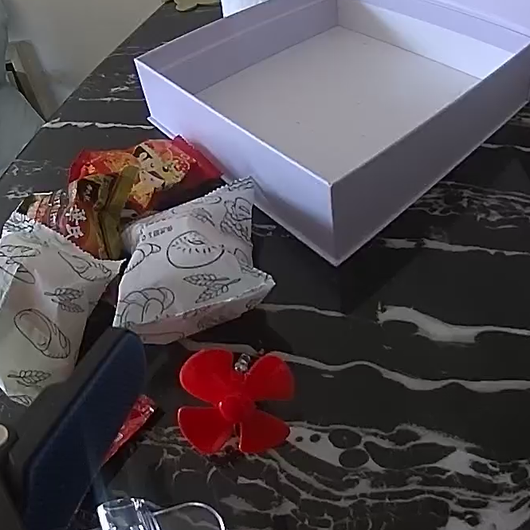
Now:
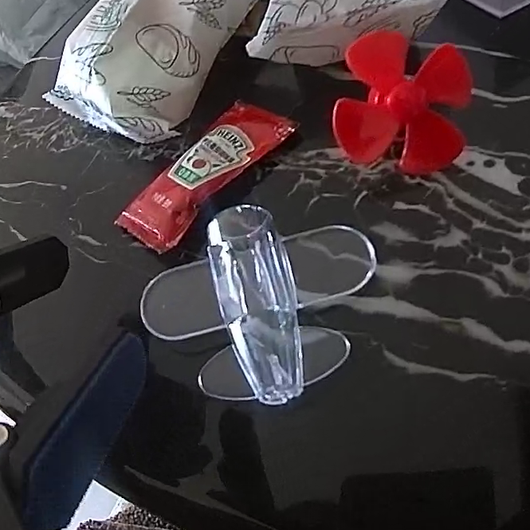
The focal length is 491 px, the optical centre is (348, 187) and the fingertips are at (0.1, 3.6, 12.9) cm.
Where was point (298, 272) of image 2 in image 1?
out of view
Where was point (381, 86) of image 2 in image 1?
[213, 398]
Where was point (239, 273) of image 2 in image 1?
out of view
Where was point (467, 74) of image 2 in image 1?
[288, 371]
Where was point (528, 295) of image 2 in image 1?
out of view
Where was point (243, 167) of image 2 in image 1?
[118, 445]
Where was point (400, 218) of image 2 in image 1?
[243, 492]
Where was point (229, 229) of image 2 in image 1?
[114, 517]
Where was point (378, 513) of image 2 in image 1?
out of view
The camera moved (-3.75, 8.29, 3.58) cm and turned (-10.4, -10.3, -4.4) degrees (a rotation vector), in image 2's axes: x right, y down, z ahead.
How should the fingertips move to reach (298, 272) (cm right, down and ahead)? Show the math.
Same point in image 1: out of view, so can't triangulate
Depth ~ 16.1 cm
Right of the camera = (x - centre x) * depth / focal length = (298 - 348) * 16.1 / 491 = -1.6 cm
Down from the camera = (y - centre y) * depth / focal length = (272 - 187) * 16.1 / 491 = 2.8 cm
Offset = (right, down, depth) - fingertips = (-1.6, 2.8, 16.1) - (0.1, 3.6, 12.9) = (-1.7, -0.8, 3.2) cm
Between the fingers? no
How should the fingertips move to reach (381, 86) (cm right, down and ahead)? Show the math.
Same point in image 1: (213, 398)
Lens distortion: too large to triangulate
Depth ~ 16.7 cm
Right of the camera = (x - centre x) * depth / focal length = (381 - 348) * 16.7 / 491 = 1.1 cm
Down from the camera = (y - centre y) * depth / focal length = (86 - 187) * 16.7 / 491 = -3.4 cm
Offset = (right, down, depth) - fingertips = (1.1, -3.4, 16.7) - (0.1, 3.6, 12.9) = (1.0, -7.0, 3.8) cm
Between the fingers? no
